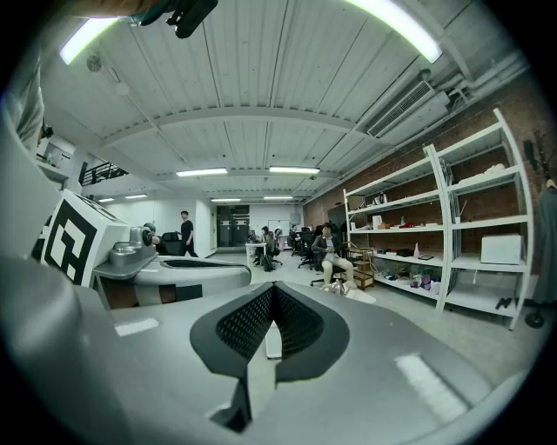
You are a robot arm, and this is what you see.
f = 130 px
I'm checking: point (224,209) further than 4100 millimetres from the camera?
Yes
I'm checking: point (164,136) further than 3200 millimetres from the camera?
No
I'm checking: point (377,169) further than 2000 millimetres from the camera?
Yes
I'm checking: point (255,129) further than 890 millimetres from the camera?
Yes
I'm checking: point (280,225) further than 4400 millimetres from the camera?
Yes
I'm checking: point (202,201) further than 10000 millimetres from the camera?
No
